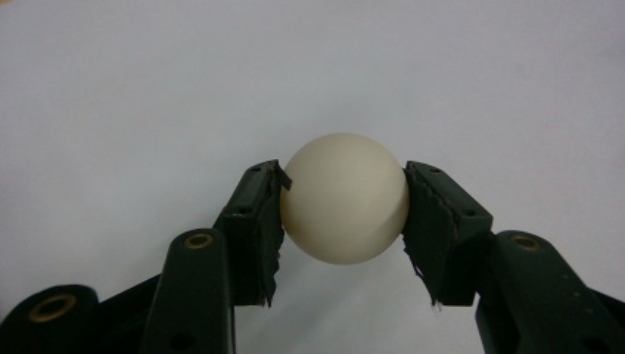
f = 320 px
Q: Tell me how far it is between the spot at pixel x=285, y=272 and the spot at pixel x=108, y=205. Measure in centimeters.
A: Roughly 10.3 centimeters.
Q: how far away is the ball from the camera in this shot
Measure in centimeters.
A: Roughly 7.7 centimeters from the viewpoint.
